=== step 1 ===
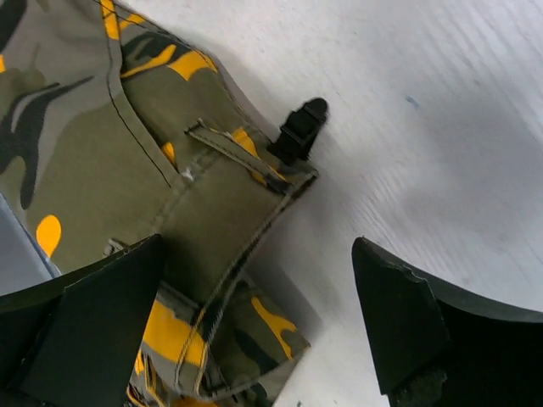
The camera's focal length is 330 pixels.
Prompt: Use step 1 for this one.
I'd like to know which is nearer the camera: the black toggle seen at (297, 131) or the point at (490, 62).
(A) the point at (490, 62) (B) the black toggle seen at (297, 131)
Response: A

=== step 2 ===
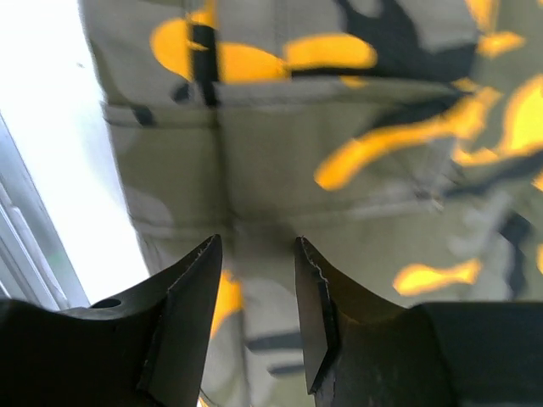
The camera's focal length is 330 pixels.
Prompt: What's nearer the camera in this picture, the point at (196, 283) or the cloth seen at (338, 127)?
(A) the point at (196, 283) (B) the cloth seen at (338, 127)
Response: A

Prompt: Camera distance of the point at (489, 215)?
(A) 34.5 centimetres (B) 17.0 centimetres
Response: B

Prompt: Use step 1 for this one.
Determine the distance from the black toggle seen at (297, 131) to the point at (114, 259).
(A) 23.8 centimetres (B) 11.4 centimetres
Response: B

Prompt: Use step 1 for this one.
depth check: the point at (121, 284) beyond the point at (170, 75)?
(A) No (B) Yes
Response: A

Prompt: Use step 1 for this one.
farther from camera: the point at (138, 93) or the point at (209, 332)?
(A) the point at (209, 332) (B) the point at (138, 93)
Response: B

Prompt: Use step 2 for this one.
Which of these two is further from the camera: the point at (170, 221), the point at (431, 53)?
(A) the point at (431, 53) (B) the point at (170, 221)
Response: B

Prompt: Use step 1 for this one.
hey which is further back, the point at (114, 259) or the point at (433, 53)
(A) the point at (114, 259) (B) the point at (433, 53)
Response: B

